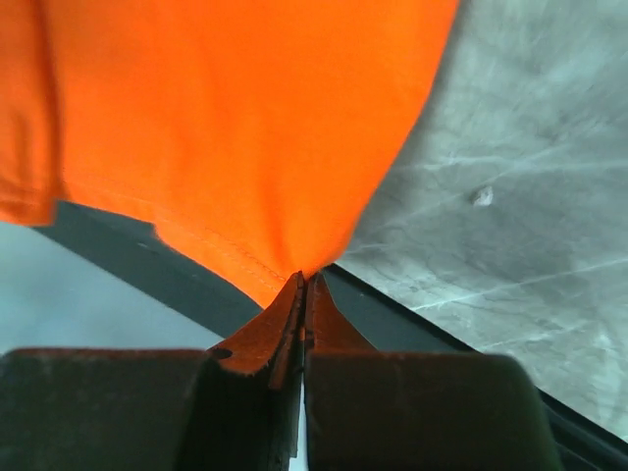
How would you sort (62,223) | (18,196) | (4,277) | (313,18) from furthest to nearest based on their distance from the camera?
(4,277) > (62,223) > (18,196) > (313,18)

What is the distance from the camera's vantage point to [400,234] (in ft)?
0.541

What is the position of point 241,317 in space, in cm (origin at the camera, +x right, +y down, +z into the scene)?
(-5.0, 5.2, 24.1)

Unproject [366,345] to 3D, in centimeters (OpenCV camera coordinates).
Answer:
(0.9, 2.3, 7.8)

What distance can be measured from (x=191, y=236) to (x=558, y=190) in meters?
0.158

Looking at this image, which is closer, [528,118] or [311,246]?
[528,118]

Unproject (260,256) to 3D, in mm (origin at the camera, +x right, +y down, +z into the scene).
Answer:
(-28, 10, 175)

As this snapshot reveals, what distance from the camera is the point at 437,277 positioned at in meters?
0.174

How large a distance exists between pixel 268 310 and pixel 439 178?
0.081 metres

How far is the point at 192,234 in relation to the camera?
0.189 m

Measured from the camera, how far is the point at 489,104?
0.119m

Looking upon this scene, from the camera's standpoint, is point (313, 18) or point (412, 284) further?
point (412, 284)

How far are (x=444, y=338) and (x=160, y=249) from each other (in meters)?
0.165

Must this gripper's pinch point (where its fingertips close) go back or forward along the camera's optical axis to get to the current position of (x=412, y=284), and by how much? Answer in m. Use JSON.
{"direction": "forward", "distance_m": 0.033}

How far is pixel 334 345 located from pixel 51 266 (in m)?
0.295

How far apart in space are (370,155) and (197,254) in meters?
0.108

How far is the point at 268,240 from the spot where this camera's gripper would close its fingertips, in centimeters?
3.1

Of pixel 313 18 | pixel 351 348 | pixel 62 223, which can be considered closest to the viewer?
pixel 351 348

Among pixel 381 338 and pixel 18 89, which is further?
pixel 381 338

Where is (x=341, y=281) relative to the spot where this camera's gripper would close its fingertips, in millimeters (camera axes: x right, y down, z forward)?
(16, 6, 48)

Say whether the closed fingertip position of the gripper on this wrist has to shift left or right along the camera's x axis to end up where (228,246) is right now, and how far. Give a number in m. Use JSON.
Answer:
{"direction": "left", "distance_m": 0.039}

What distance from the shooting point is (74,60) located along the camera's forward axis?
0.513ft

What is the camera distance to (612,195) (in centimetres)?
12.5

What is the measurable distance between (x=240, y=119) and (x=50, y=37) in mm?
87

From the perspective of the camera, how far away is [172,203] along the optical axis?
18.0 cm

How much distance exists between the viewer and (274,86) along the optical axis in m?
0.133

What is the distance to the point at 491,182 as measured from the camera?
0.136 meters
